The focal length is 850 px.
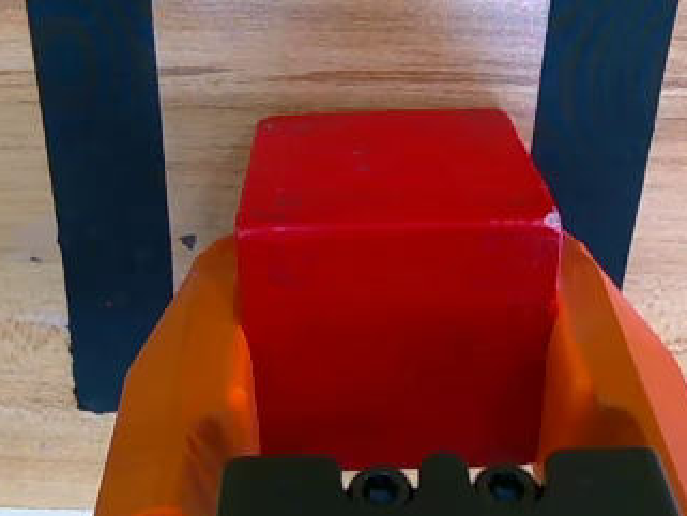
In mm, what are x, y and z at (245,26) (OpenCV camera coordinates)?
(-16, -37, 131)

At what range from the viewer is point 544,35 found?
132 millimetres

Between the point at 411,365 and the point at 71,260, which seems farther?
the point at 71,260

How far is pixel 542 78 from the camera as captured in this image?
13.5cm

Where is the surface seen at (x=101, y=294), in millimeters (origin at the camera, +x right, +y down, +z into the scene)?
(-44, 7, 155)

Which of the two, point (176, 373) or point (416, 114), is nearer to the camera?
point (176, 373)

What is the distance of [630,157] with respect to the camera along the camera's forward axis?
0.465 feet

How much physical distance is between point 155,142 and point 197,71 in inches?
0.57

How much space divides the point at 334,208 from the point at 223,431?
3.2 cm

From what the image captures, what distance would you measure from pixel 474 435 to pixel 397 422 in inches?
0.44

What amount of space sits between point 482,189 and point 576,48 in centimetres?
3.6

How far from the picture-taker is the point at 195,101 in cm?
13.7

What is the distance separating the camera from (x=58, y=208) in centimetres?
14.6

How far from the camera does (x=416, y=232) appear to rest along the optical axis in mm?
106

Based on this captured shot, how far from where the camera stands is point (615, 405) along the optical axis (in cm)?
9.9

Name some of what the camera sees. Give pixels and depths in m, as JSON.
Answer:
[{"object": "red cube", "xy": [390, 272], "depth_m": 0.109}]

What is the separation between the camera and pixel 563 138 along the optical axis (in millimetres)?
140

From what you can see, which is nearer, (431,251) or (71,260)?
(431,251)
